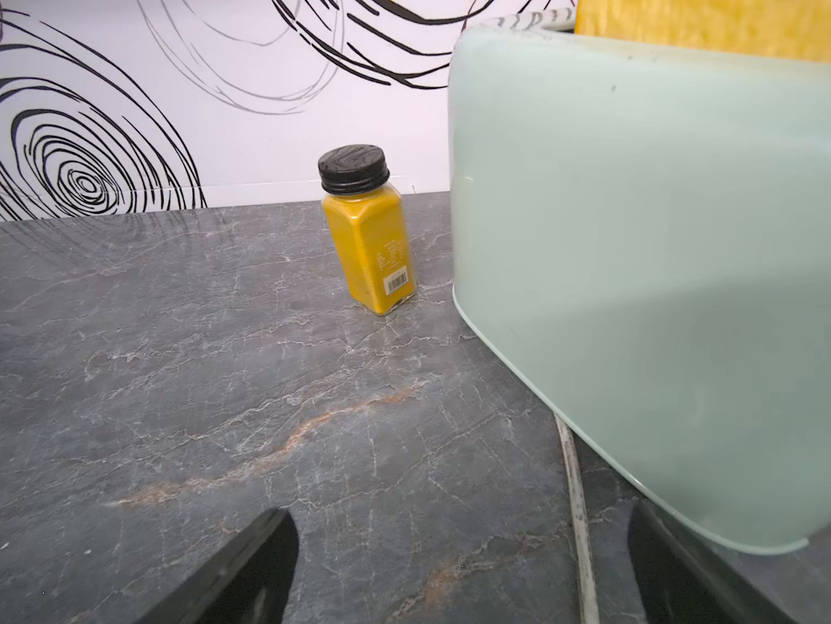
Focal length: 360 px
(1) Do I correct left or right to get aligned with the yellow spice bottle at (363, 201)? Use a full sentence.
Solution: The side of the gripper that the yellow spice bottle at (363, 201) is on is the left.
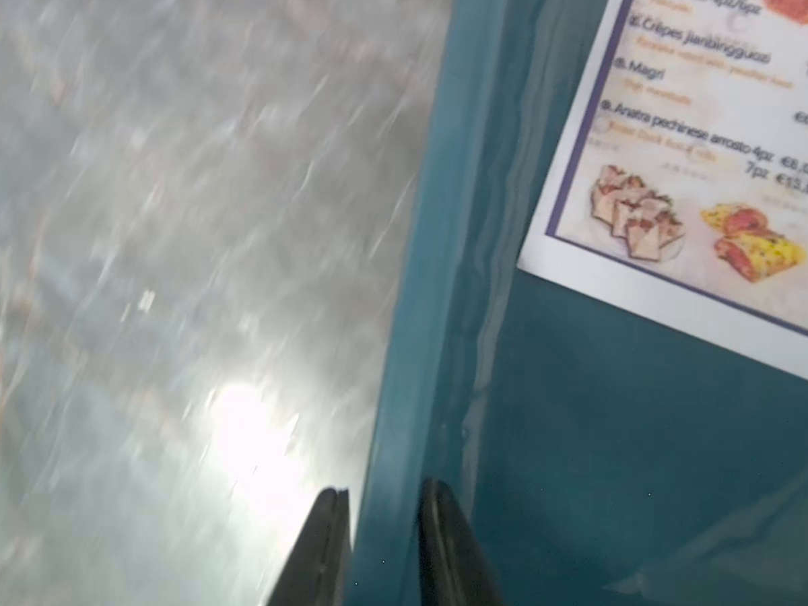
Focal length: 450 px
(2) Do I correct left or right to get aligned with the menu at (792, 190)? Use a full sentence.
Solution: The side of the gripper that the menu at (792, 190) is on is the right.
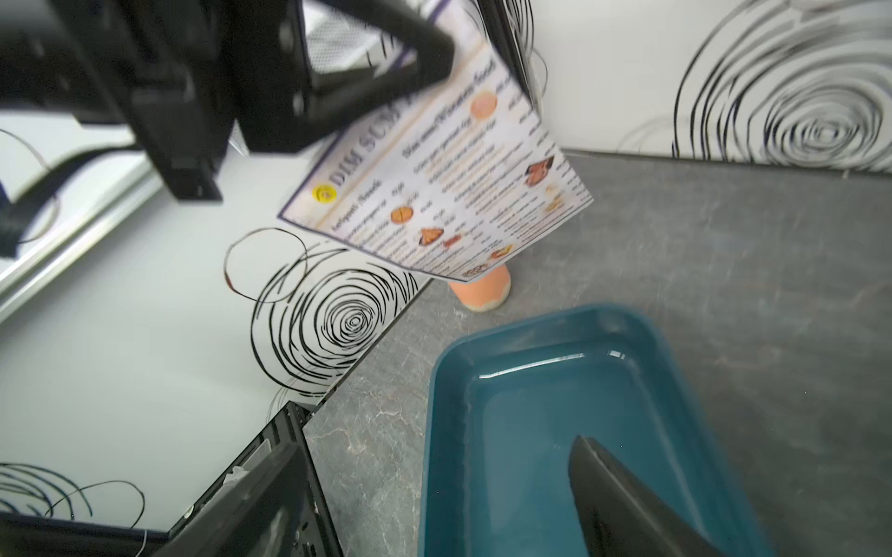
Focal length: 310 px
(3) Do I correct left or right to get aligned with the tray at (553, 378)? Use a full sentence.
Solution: The side of the gripper that the tray at (553, 378) is on is the right.
